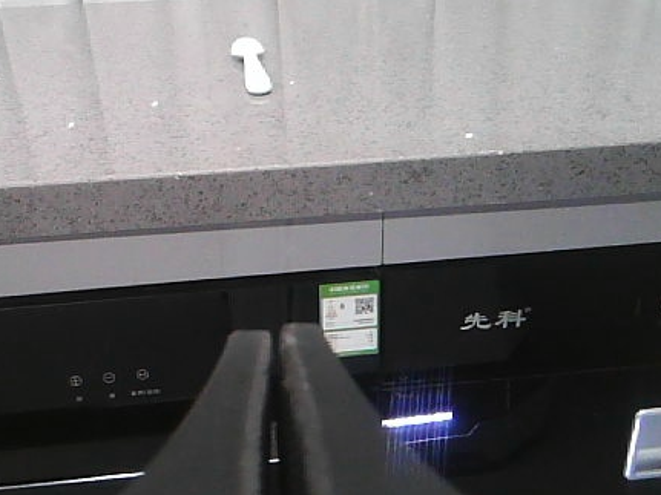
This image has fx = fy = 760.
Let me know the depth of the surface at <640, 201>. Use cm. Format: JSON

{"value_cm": 56.1}

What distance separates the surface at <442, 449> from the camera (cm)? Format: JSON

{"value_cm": 65.5}

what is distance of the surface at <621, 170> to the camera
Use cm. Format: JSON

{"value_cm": 53.6}

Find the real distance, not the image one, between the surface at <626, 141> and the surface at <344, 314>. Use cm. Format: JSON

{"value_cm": 22.9}

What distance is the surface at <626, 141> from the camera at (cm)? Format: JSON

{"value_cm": 53.1}

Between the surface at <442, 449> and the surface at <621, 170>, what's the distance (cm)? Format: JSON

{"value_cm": 27.1}

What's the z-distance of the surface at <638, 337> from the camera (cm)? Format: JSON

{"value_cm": 62.9}

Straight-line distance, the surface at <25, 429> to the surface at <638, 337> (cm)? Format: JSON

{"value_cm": 47.8}

